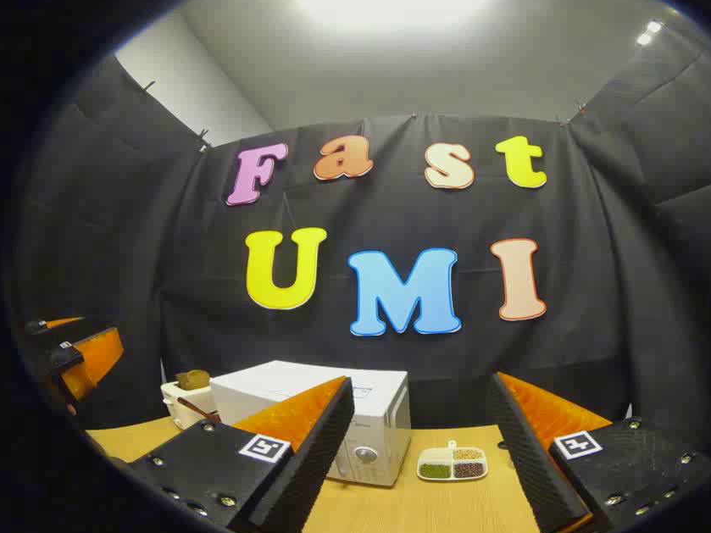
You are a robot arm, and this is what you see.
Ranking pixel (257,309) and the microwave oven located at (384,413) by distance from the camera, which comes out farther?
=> pixel (257,309)
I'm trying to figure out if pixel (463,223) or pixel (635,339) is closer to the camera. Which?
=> pixel (635,339)
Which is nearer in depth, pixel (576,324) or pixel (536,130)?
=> pixel (576,324)
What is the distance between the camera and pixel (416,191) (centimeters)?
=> 98.1 cm
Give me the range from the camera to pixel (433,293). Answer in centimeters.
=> 85.8 cm
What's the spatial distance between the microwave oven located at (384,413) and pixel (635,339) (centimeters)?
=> 76.8 cm
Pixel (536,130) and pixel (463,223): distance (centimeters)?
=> 69.1 cm
